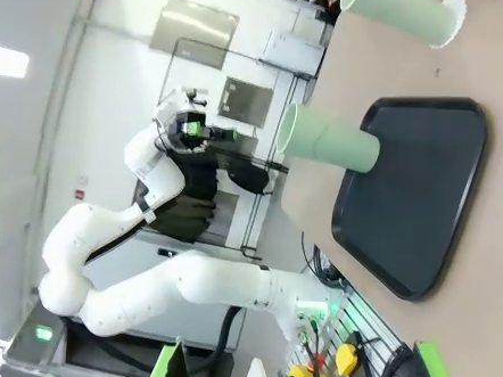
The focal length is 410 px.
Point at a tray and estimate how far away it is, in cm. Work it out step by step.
Position in the image: (412, 191)
Edge pixels: (377, 277), (438, 98)
Apparent size = √((438 - 377)² + (277 - 98)²) = 189 px
Actual size ≈ 26.3 cm
Distance from the camera = focal length × actual size / apparent size = 410 × 26.3 / 189 = 57.1 cm
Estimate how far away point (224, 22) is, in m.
3.94
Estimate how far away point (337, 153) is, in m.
0.65
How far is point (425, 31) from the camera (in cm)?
52.4
